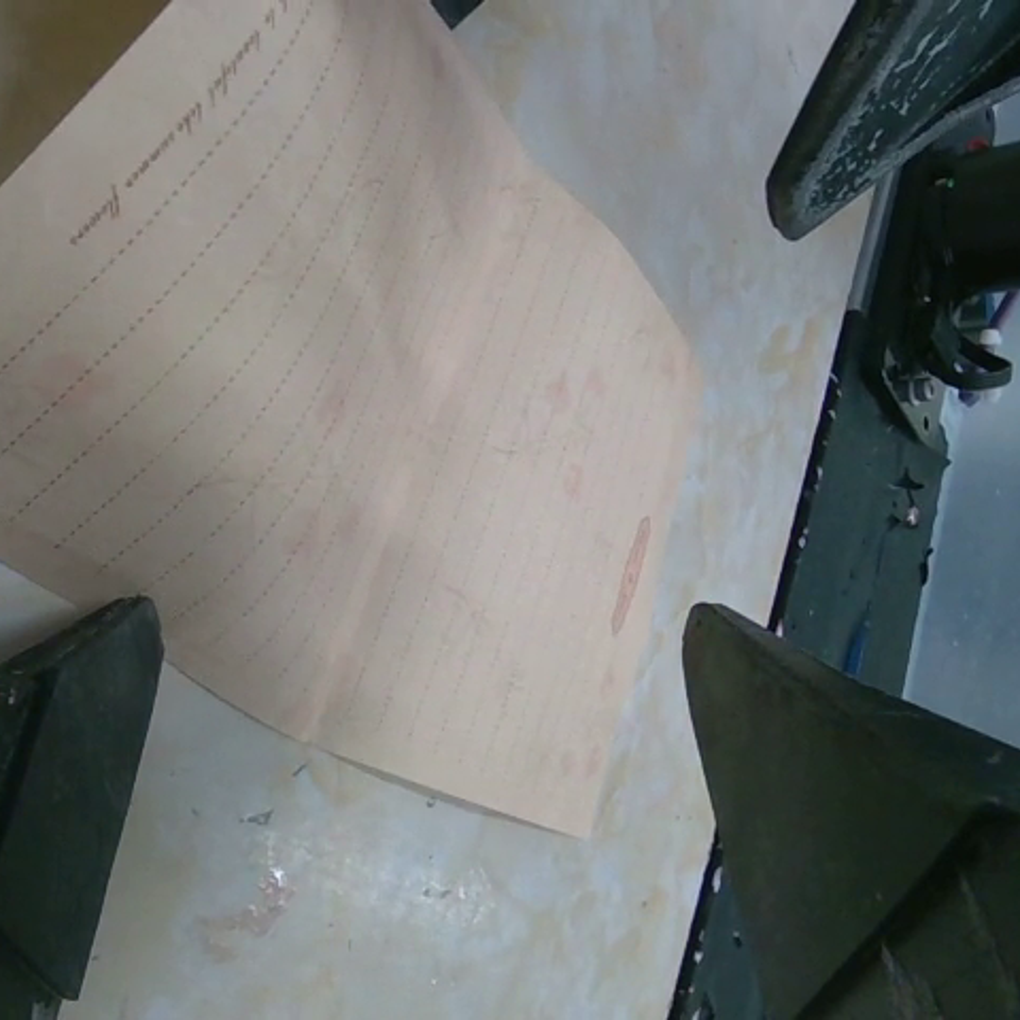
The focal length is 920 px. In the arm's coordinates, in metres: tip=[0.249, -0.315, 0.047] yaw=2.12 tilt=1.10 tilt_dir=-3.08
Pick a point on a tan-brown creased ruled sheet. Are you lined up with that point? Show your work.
Tan-brown creased ruled sheet: pixel (268, 381)
Spot straight below the gripper: (286, 616)
Error right in the picture ≈ -0.006 m
Error up in the picture ≈ 0.044 m
Picture right, in the arm's axes = (cos(yaw), sin(yaw)) = (cos(2.12), sin(2.12)) = (-0.522, 0.853)
Picture up, in the arm's axes = (-sin(yaw), cos(yaw)) = (-0.853, -0.522)
Move = error right × picture right + error up × picture up = -0.006 × (-0.522, 0.853) + 0.044 × (-0.853, -0.522) = (-0.034, -0.028) m
New position = tip + move = (0.249, -0.315) + (-0.034, -0.028) = (0.215, -0.343) m
Length of the move = √((-0.034)² + (-0.028)²) = 0.044 m
Lined up (within 0.02 m)? 0.044 ≥ 0.02, so no
